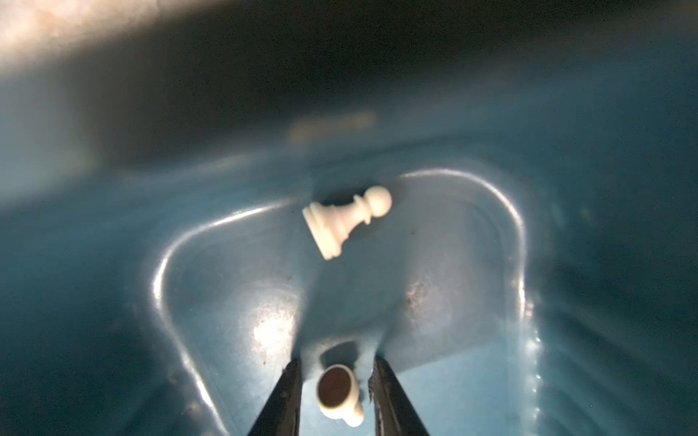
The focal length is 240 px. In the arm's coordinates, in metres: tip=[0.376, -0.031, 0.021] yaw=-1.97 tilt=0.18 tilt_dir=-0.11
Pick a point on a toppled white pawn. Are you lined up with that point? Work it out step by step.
Toppled white pawn: at (339, 393)
Spot straight below the gripper: (333, 369)
Offset right in the picture ≈ 0.003 m
Offset up in the picture ≈ -0.006 m
Picture right, in the arm's axes = (cos(yaw), sin(yaw)) = (cos(-1.97), sin(-1.97)) = (-0.389, -0.921)
Picture up, in the arm's axes = (-sin(yaw), cos(yaw)) = (0.921, -0.389)
Move = offset right × picture right + offset up × picture up = 0.003 × (-0.389, -0.921) + (-0.006) × (0.921, -0.389) = (-0.007, 0.000) m
New position = tip + move = (0.376, -0.031) + (-0.007, 0.000) = (0.369, -0.031) m
Length of the move = √((-0.007)² + 0.000²) = 0.007 m
Lined up (within 0.02 m)? 0.007 < 0.02, so yes
